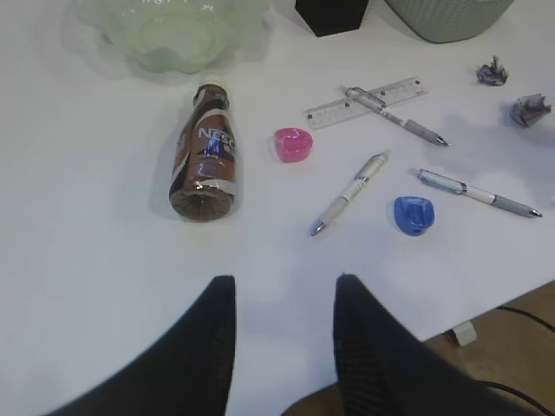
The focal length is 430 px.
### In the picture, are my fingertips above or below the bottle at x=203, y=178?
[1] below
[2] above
[1] below

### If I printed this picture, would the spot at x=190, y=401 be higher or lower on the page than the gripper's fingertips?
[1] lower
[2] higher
[1] lower

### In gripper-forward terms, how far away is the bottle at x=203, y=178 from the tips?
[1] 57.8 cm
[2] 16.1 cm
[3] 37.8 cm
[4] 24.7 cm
[4] 24.7 cm

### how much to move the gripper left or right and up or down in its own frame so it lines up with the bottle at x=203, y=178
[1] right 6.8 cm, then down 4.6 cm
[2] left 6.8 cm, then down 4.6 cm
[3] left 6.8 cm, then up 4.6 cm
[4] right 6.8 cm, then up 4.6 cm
[2] left 6.8 cm, then down 4.6 cm

